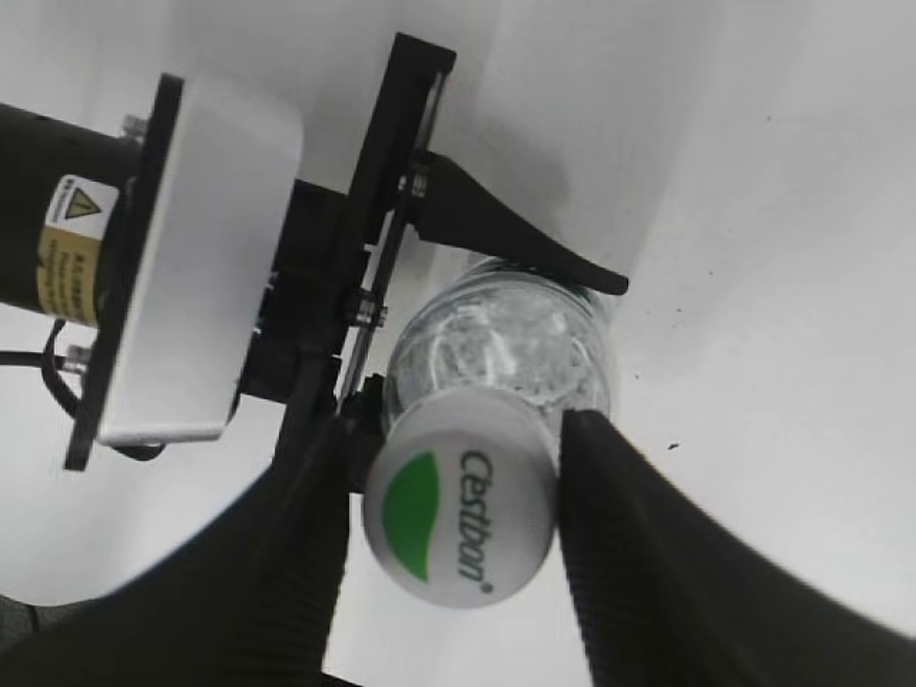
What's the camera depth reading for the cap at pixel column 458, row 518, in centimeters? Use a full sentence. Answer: Judging by eye, the cap at pixel column 458, row 518 is 10.8cm from the camera.
